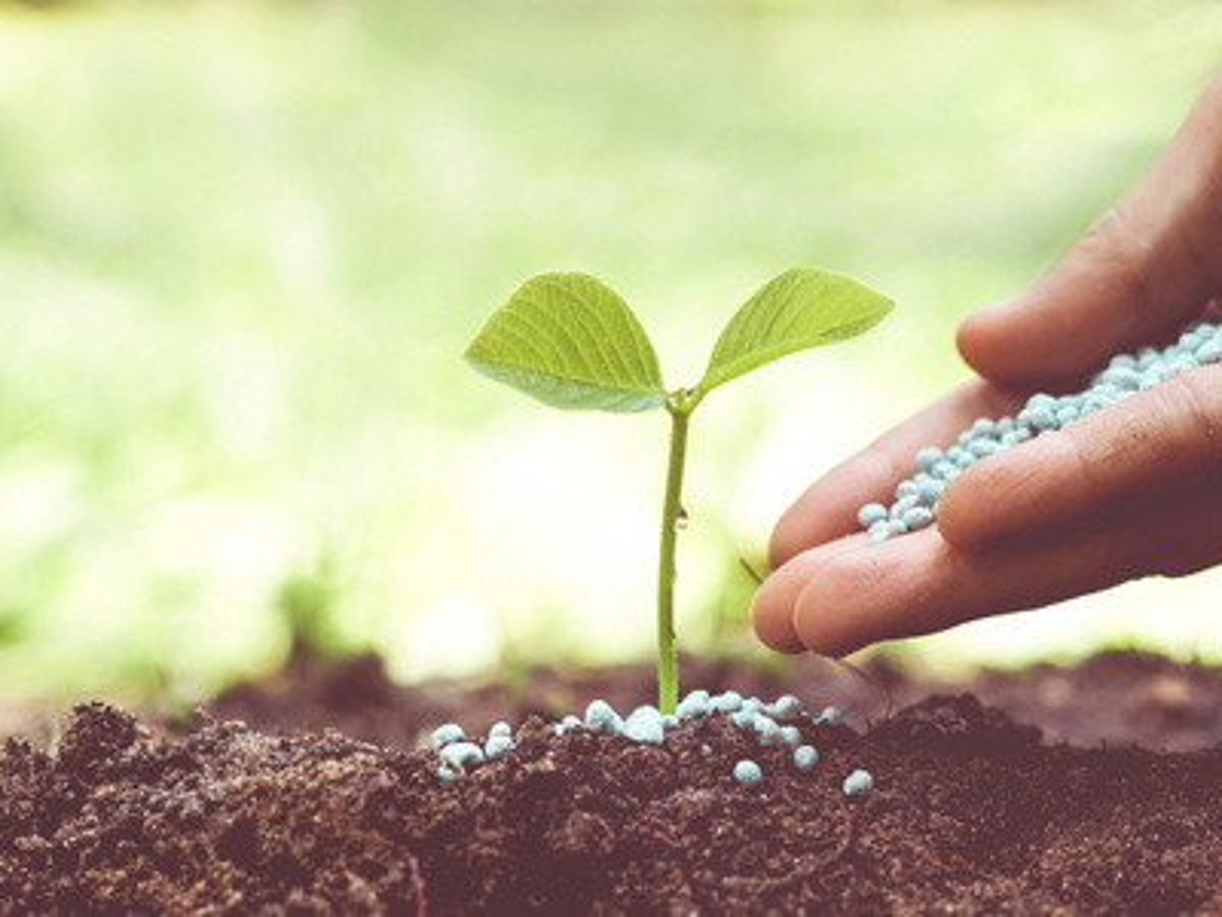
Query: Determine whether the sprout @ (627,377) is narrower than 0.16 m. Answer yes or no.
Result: Yes
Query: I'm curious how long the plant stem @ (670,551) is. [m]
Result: 0.052 m
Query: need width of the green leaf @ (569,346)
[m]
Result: 0.022 m
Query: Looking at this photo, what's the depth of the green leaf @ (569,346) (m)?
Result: 0.332 m
